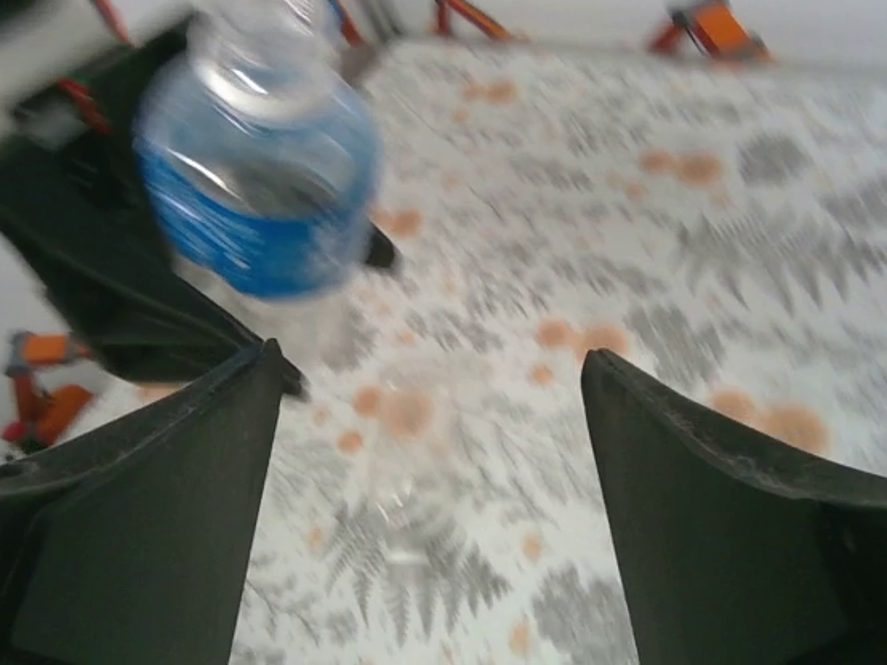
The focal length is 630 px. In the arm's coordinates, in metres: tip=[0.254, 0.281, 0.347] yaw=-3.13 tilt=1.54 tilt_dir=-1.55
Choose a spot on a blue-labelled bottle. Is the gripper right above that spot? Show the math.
Blue-labelled bottle: at (260, 148)
Spot straight below the gripper: (640, 614)
Gap right in the image ~ -0.033 m
Gap up in the image ~ 0.050 m
Image right, in the arm's axes = (cos(yaw), sin(yaw)) = (cos(-3.13), sin(-3.13)) = (-1.000, -0.012)
Image up, in the arm's axes = (-sin(yaw), cos(yaw)) = (0.012, -1.000)
Move = gap right * image right + gap up * image up = -0.033 * (-1.000, -0.012) + 0.050 * (0.012, -1.000) = (0.034, -0.050) m
Target = tip + move = (0.254, 0.281) + (0.034, -0.050) = (0.288, 0.231) m
Length of the move = sqrt(0.034**2 + (-0.050)**2) = 0.060 m
Lined up (within 0.02 m)? 0.060 >= 0.02, so no
